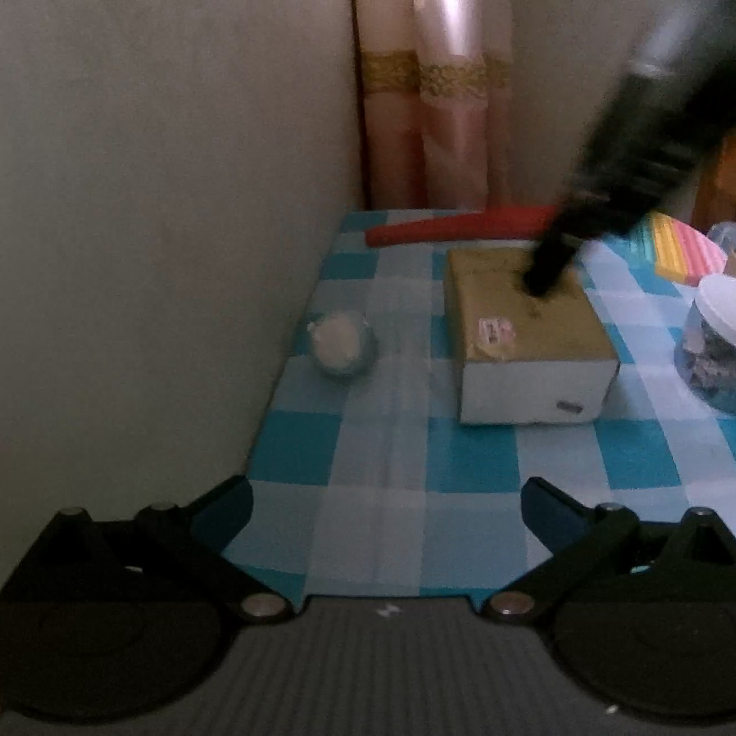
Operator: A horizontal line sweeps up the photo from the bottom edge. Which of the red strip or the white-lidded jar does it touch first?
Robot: the white-lidded jar
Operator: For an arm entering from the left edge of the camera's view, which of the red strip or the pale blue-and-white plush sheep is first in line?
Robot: the pale blue-and-white plush sheep
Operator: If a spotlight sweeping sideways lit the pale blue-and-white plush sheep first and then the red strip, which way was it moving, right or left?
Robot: right
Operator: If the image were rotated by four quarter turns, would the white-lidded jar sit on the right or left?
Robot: right
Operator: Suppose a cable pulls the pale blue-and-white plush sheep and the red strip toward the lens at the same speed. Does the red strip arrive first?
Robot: no
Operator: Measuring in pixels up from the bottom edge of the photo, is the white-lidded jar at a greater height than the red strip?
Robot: no
